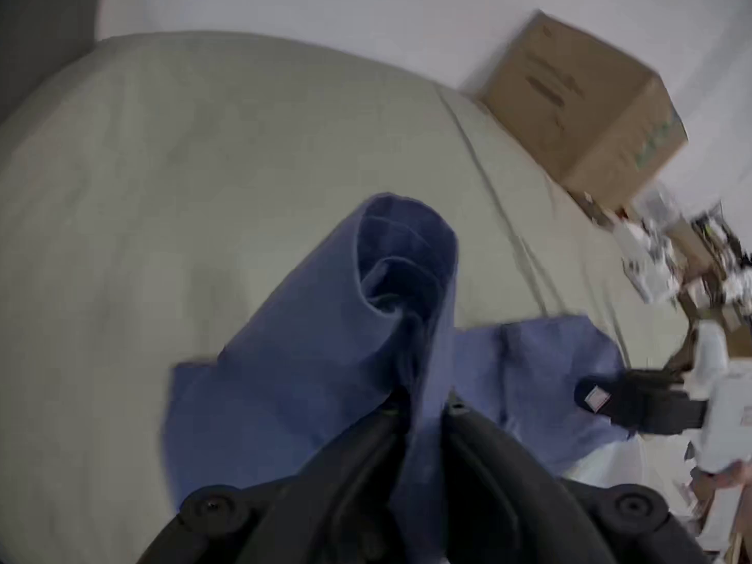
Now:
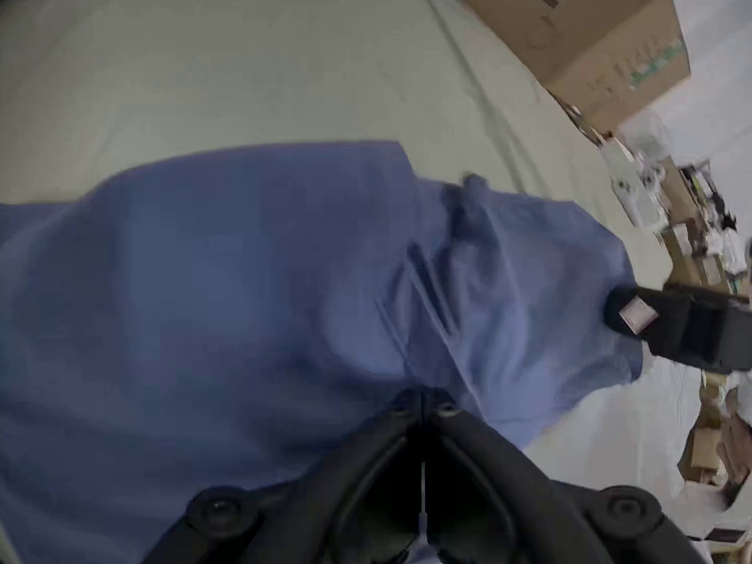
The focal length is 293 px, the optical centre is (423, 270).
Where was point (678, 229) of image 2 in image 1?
[694, 286]
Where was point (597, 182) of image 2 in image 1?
[608, 273]
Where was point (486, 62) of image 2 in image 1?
[510, 184]
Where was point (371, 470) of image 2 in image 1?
on the gripper
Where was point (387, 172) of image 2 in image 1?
[461, 327]
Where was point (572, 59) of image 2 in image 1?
[580, 156]
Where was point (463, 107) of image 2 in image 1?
[499, 249]
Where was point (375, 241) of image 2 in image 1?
[461, 376]
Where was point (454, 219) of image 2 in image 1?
[502, 353]
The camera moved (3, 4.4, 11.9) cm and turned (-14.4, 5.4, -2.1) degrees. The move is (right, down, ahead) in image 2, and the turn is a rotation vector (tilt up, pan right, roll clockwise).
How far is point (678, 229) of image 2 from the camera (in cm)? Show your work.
Match in image 1: (694, 286)
Lens distortion: too large to triangulate
Depth ~ 105.1 cm
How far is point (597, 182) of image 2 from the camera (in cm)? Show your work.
Match in image 1: (608, 273)
Lens distortion: too large to triangulate
Depth ~ 47.8 cm
